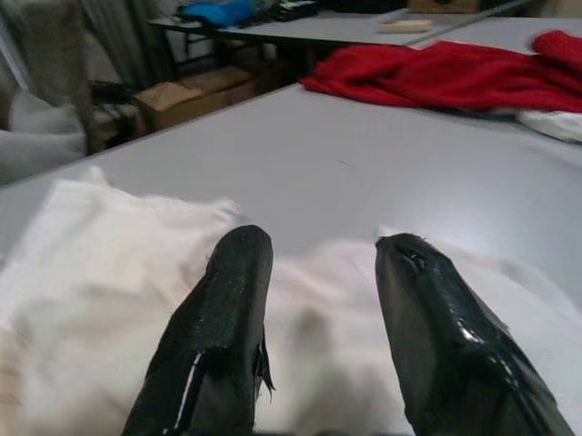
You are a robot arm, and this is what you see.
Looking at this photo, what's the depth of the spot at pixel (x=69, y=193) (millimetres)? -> 391
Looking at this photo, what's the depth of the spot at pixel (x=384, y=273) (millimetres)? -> 95
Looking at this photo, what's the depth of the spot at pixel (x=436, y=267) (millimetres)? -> 75
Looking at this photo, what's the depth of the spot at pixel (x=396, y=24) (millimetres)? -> 890
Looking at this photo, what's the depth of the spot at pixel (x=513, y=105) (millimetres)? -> 412
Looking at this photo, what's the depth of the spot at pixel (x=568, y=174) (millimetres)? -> 329
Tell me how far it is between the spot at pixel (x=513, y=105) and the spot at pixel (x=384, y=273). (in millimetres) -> 413
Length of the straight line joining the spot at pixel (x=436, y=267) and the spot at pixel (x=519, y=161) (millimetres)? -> 347
